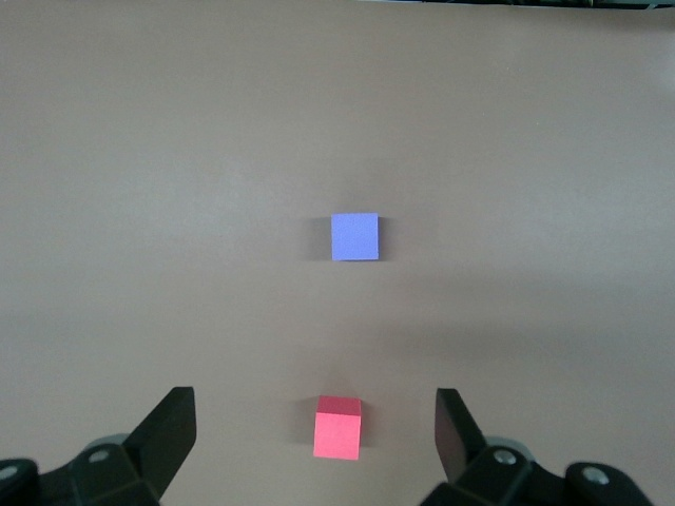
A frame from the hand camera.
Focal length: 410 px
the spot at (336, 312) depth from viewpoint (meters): 0.598
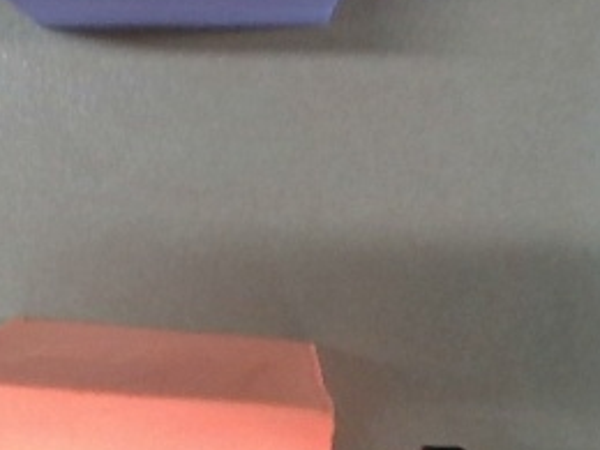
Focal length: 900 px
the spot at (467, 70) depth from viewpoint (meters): 0.184
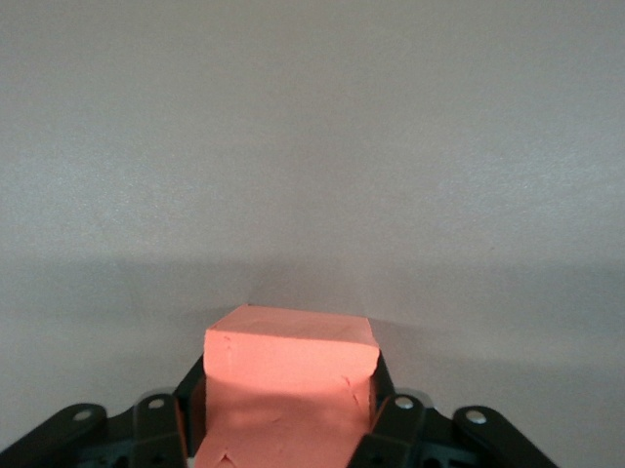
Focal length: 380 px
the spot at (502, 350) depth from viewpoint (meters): 0.177
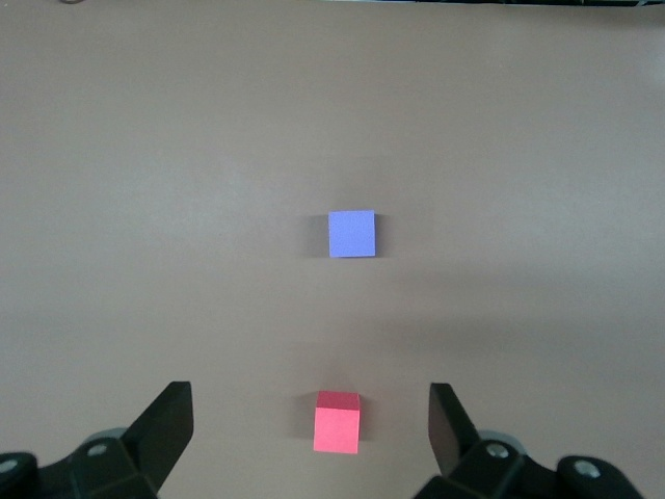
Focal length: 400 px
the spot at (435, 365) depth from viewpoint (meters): 0.599
